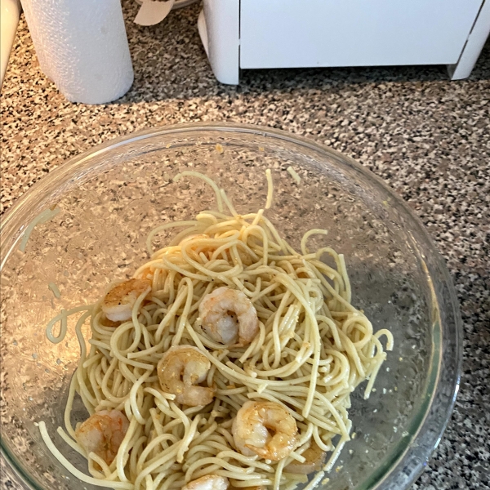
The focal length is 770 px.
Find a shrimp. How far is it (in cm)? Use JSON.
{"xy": [265, 430], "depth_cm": 44.7}
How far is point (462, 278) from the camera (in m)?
0.564
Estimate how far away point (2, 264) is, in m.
0.500
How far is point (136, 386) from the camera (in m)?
0.472
